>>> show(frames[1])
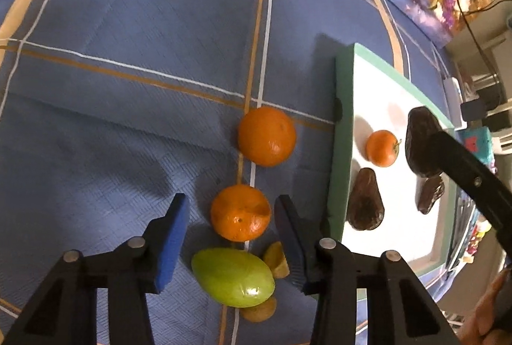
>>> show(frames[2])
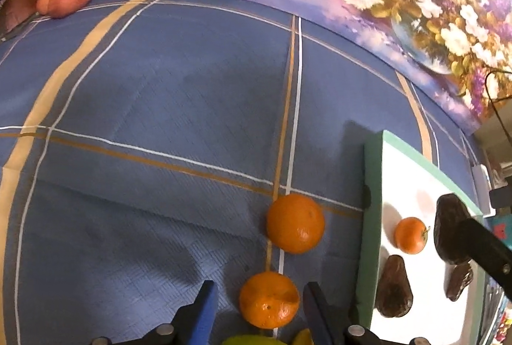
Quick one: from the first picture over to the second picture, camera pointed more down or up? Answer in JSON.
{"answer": "up"}

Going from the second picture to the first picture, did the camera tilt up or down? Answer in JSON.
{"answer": "down"}

